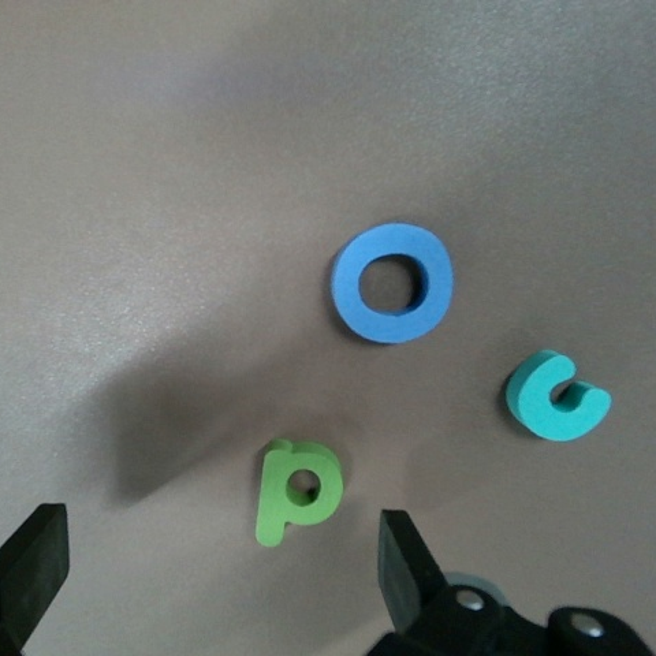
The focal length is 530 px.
the green B-like letter @ (284,504) lateral side: right
EE-frame vertical error the green B-like letter @ (284,504): 11mm up
range to the green B-like letter @ (284,504): 159mm
